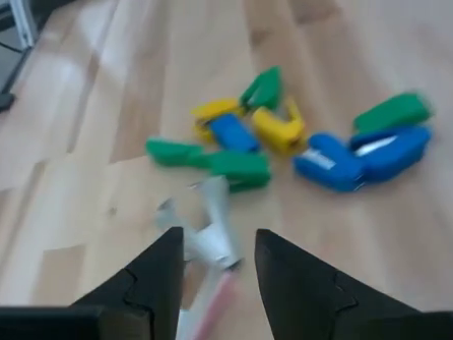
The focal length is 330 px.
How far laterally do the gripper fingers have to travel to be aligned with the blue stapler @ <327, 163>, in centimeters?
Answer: right 7.0 cm
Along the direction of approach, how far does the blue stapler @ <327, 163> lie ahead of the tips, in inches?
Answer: about 3.5 in
